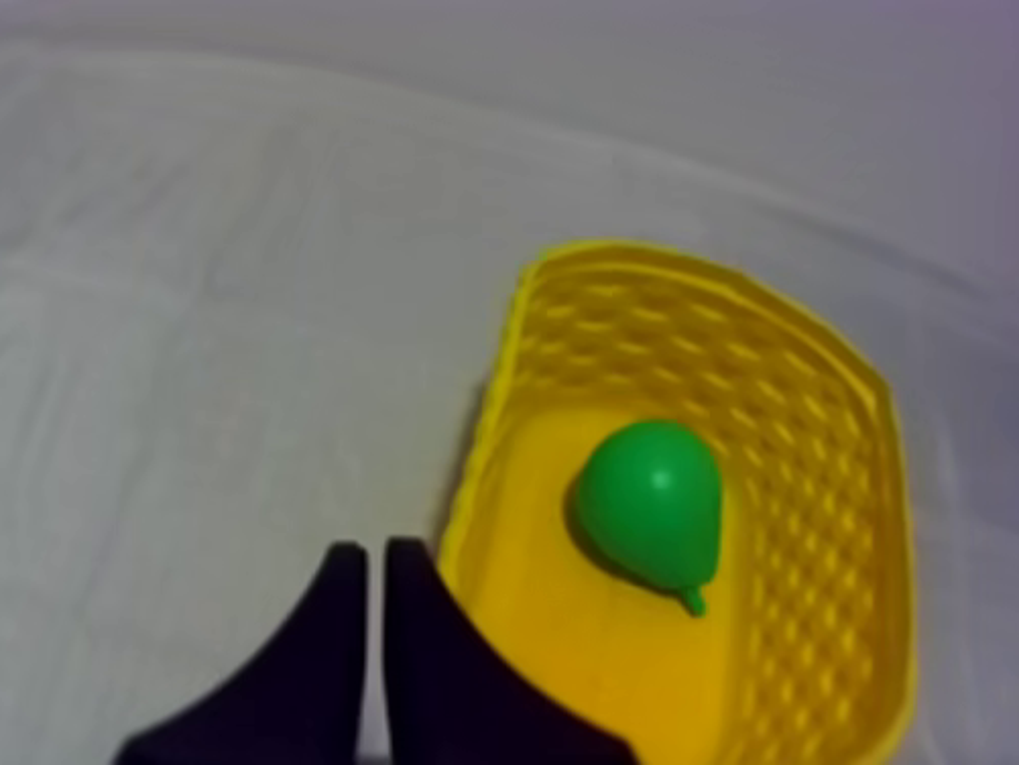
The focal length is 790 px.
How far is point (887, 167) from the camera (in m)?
0.525
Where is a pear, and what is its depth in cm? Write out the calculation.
Pixel: (651, 499)
Edge pixels: (625, 571), (700, 440)
Apparent span = sqrt((700 - 625)^2 + (571 - 440)^2) = 151 px
Actual span ≈ 6.6 cm
Distance from the camera = focal length * actual span / apparent span = 790 * 6.6 / 151 = 34.5 cm
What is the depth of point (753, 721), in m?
0.302
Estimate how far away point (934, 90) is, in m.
0.469
